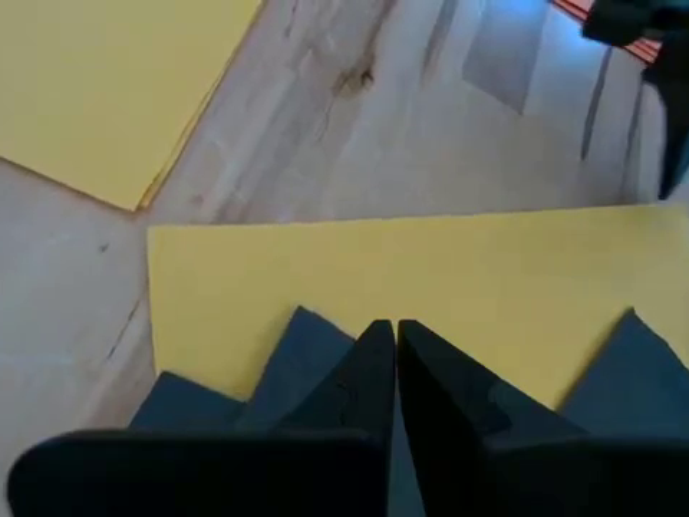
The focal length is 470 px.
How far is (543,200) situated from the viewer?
0.27 metres

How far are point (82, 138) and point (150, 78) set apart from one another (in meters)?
0.04

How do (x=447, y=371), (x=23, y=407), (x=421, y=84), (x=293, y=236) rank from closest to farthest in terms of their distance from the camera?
(x=447, y=371), (x=23, y=407), (x=293, y=236), (x=421, y=84)

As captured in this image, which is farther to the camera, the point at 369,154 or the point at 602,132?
the point at 602,132

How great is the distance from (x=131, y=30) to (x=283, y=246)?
12.8cm

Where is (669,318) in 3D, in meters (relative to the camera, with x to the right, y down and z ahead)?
(0.190, 0.035, 0.271)

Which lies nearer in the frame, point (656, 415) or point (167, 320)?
point (167, 320)

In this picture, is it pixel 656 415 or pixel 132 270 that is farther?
pixel 656 415

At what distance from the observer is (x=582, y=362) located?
249 mm

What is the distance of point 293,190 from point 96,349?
10.6 cm

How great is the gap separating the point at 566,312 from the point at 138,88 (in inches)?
9.55

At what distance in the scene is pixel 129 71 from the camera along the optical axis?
0.698 ft

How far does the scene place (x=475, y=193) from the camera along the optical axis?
0.25 meters

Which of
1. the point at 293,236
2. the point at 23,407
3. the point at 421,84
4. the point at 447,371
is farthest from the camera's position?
the point at 421,84

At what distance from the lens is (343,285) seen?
0.691 ft

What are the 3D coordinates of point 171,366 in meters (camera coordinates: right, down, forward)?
(-0.067, 0.042, 0.177)

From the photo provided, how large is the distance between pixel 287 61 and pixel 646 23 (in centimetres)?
18.6

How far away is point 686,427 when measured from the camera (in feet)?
0.84

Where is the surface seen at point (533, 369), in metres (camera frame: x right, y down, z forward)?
(0.097, 0.057, 0.238)

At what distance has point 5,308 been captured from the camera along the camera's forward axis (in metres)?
0.17

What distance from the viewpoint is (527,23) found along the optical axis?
312mm

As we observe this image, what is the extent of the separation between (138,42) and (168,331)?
140 millimetres

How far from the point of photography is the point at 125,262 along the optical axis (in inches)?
7.34
